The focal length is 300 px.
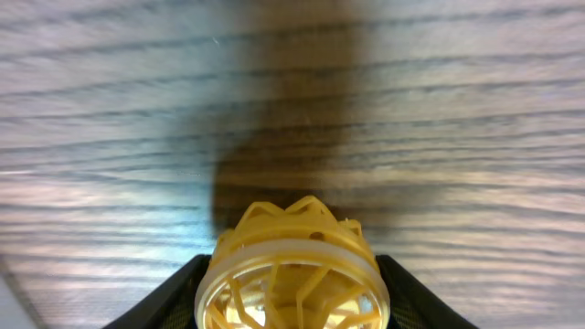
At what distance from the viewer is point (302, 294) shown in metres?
0.07

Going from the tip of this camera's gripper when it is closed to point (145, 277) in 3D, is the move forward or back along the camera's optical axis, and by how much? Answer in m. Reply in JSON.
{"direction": "forward", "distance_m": 0.018}

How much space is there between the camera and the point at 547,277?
11.8 centimetres

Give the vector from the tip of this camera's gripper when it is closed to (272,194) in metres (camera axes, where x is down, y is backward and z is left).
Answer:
(-0.025, -0.002, 0.005)

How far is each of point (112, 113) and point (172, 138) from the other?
1.7cm

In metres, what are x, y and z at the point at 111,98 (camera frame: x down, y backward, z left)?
(-0.018, -0.081, 0.049)

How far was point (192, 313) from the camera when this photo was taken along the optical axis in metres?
0.08

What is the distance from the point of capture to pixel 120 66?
7.7cm

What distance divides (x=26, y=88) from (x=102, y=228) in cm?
4.9

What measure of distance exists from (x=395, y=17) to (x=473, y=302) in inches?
4.70

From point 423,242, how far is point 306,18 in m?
0.09

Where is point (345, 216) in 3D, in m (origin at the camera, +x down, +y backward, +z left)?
(0.018, -0.101, -0.019)

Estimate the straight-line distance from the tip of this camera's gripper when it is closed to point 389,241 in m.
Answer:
0.04

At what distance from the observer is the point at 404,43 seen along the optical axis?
0.08 meters

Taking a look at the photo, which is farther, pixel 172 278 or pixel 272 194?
pixel 272 194

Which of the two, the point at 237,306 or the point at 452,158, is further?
the point at 452,158

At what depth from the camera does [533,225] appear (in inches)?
4.17

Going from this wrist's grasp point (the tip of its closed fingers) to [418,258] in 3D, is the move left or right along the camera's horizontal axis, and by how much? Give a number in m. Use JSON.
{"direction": "right", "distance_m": 0.049}

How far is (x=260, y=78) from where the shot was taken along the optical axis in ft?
0.26

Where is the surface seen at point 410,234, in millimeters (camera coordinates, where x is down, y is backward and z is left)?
(26, -106, -43)

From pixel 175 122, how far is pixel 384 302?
0.241 feet

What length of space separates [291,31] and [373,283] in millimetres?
65

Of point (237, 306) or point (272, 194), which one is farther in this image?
point (272, 194)

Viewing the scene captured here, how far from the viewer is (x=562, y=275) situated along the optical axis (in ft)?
0.39

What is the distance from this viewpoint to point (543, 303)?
0.13 meters
